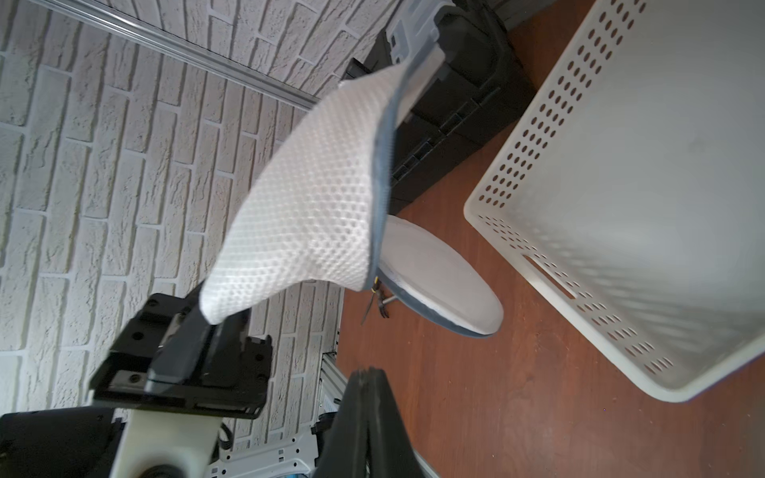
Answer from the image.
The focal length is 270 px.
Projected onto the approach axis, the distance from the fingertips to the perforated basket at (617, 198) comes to 8.7 in.
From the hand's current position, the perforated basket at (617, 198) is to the right.
